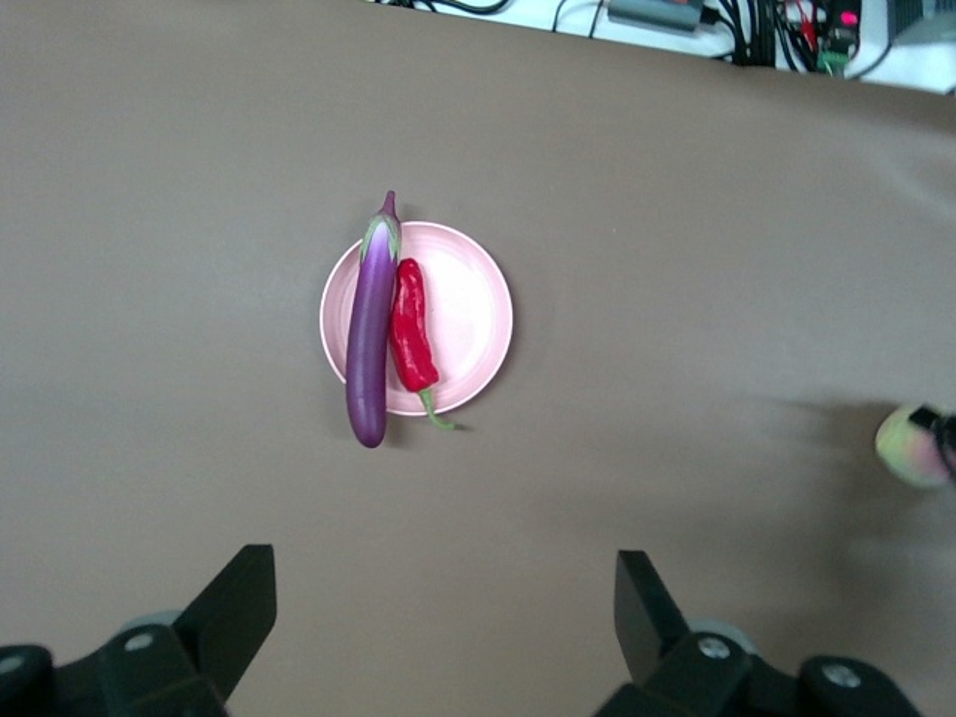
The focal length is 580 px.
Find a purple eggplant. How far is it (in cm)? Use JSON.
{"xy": [380, 253], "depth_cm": 55.3}
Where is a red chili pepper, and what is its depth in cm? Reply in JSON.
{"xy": [407, 332], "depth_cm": 57.6}
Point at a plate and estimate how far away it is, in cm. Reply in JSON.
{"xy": [469, 317], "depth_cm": 60.9}
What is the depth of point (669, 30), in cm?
60.4
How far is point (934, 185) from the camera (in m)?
0.59
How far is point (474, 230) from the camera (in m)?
0.61
